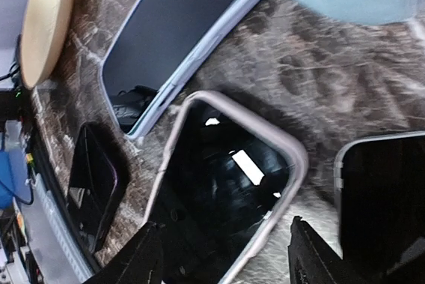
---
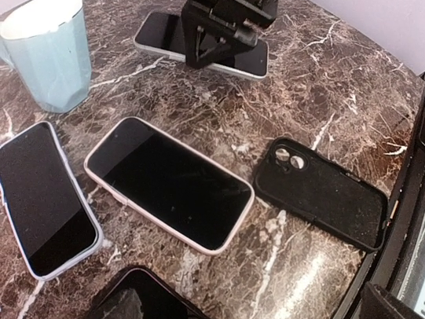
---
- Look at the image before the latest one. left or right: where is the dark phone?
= left
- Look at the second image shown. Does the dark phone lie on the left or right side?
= left
